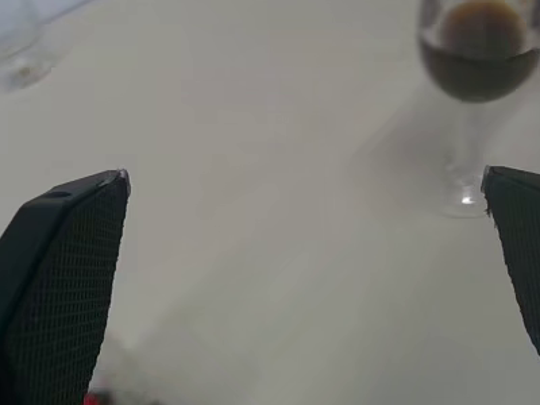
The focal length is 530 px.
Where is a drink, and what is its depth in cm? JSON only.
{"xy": [478, 61], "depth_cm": 27.4}
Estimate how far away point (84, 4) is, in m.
0.629
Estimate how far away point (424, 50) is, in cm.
29.7
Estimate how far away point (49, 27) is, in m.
0.592
